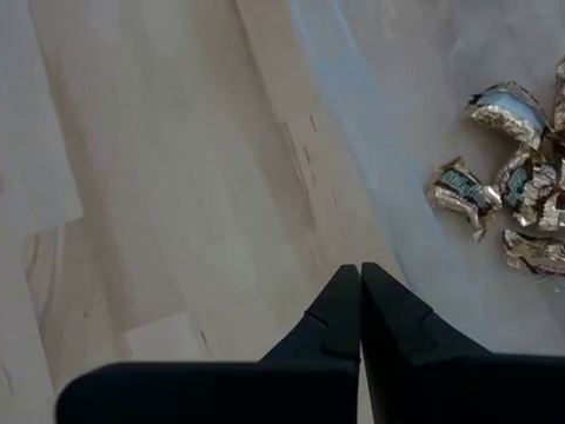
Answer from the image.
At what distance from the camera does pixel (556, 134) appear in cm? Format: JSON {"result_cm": 21.4}
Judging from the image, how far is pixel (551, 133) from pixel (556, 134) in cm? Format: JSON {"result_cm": 0.3}
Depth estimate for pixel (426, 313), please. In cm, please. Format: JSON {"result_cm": 7.0}
